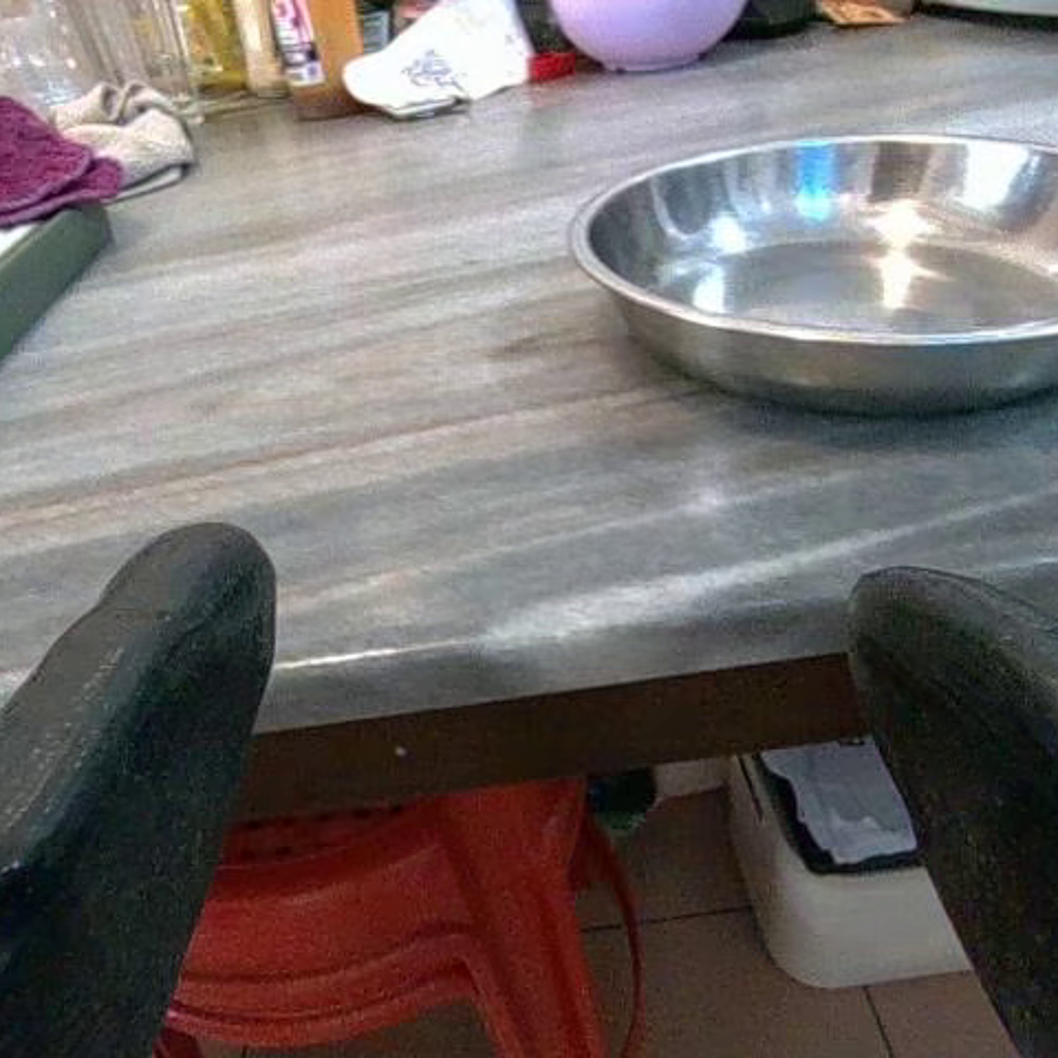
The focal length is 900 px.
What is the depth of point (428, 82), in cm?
58.0
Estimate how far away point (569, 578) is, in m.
0.179
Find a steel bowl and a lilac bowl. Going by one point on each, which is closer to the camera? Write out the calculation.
Steel bowl: pixel (854, 274), depth ≈ 26.1 cm
Lilac bowl: pixel (629, 34), depth ≈ 56.1 cm
Compare the depths: 26.1 < 56.1
Answer: steel bowl
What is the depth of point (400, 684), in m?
0.175
